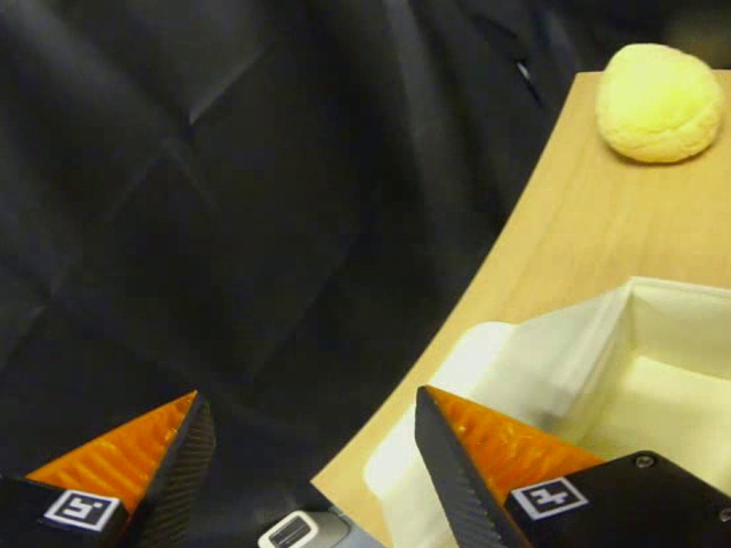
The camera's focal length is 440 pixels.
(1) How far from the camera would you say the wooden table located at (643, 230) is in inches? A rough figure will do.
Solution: about 17in
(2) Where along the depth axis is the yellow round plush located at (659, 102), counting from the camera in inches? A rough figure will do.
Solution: about 15in
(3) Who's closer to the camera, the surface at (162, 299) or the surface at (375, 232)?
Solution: the surface at (162, 299)
